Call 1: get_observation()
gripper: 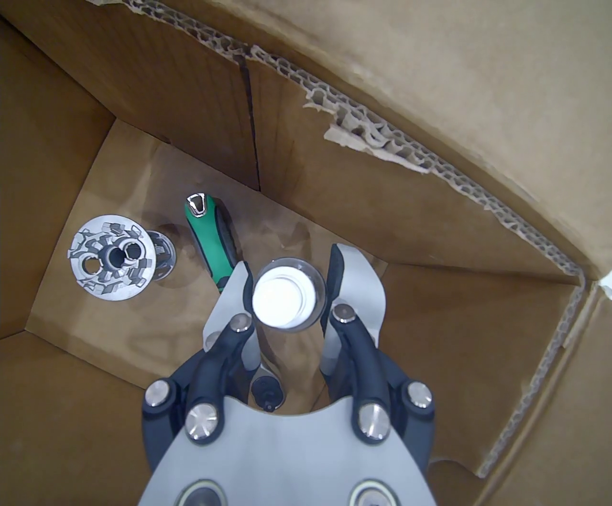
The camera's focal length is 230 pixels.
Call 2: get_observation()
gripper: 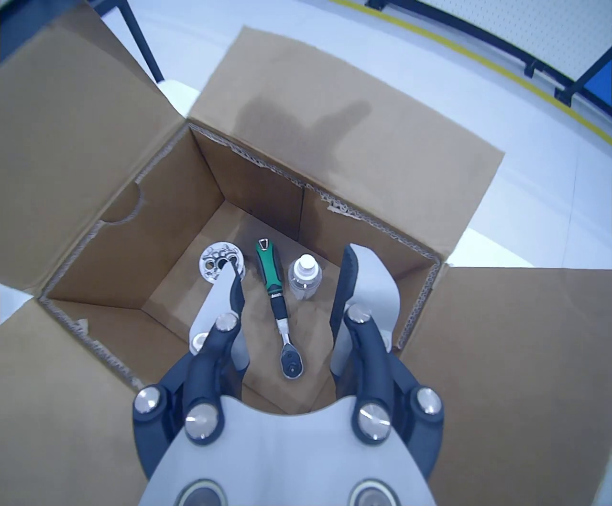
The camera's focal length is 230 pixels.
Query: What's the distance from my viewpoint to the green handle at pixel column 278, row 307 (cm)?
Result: Approx. 32.9 centimetres.
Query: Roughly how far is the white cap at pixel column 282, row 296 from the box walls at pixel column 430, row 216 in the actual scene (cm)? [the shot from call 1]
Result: Approx. 7.3 centimetres.
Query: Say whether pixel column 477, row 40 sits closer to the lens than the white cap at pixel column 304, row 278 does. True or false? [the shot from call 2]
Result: False.
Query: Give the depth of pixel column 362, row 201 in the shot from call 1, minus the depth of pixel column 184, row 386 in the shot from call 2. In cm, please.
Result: 5.6 centimetres.
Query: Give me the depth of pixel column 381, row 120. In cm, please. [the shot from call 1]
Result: Approx. 6.8 centimetres.
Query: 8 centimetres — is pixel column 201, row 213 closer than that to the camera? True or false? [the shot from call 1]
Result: False.
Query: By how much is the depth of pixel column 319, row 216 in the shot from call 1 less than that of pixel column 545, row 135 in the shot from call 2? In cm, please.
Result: 112.4 centimetres.
